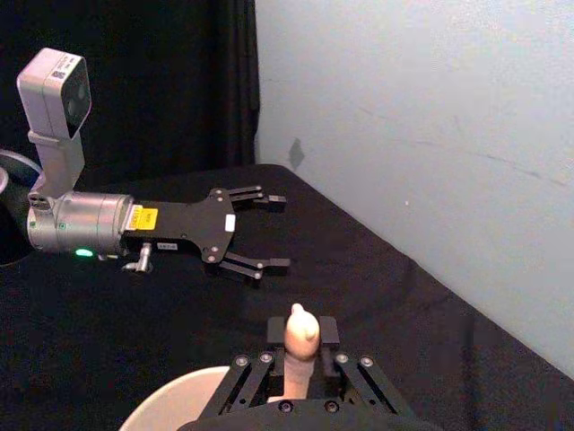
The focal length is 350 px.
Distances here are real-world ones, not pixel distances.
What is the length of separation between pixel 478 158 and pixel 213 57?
27.08 inches

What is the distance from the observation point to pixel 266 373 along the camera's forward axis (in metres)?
0.129

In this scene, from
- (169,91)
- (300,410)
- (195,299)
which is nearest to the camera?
(300,410)

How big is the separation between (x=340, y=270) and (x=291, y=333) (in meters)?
0.350

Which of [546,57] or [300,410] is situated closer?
[300,410]

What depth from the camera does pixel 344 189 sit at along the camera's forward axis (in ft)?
2.104

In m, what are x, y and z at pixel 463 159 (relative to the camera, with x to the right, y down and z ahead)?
(0.209, -0.066, 0.412)

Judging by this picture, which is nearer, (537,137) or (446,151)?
(537,137)

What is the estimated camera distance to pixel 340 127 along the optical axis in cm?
61.6

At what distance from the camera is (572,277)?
1.090 feet

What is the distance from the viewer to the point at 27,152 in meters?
0.770

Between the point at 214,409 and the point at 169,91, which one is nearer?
the point at 214,409

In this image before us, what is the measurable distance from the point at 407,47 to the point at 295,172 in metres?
0.391

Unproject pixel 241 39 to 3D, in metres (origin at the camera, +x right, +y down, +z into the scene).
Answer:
(-0.101, -0.415, 0.825)

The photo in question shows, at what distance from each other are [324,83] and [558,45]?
37.9cm

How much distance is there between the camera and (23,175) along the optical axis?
0.319m

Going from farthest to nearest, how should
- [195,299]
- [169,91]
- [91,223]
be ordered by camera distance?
[169,91]
[195,299]
[91,223]

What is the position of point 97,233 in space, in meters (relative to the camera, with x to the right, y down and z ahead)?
(-0.159, 0.015, 0.298)

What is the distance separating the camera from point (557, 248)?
0.339 m

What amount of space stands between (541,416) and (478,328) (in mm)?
101

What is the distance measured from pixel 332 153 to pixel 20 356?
0.530 metres

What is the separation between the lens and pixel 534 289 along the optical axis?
0.367 meters

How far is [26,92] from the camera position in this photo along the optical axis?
0.197 metres
